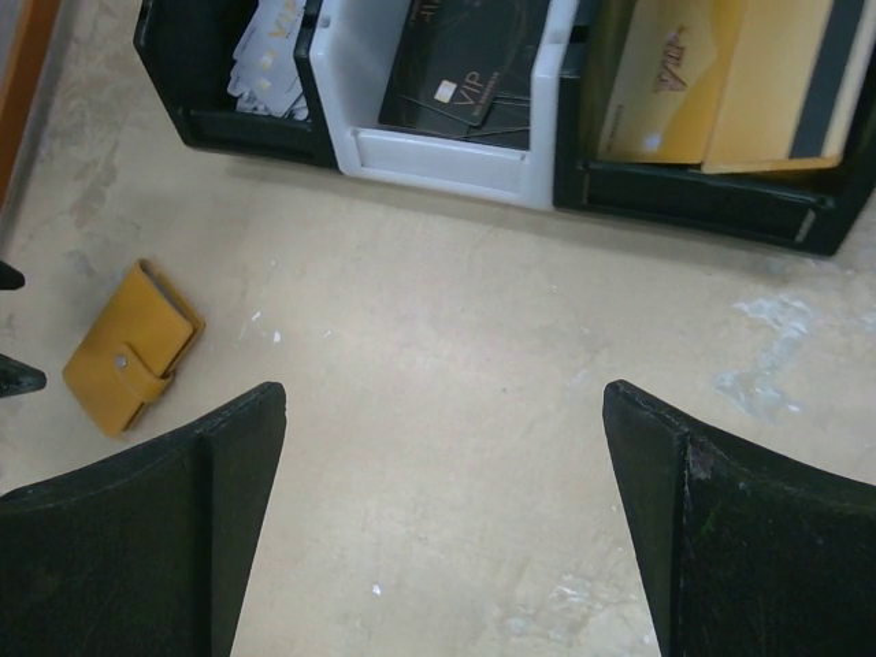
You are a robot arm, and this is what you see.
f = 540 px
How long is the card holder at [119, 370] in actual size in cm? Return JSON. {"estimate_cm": 10.8}
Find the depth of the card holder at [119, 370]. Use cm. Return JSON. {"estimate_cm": 36.0}
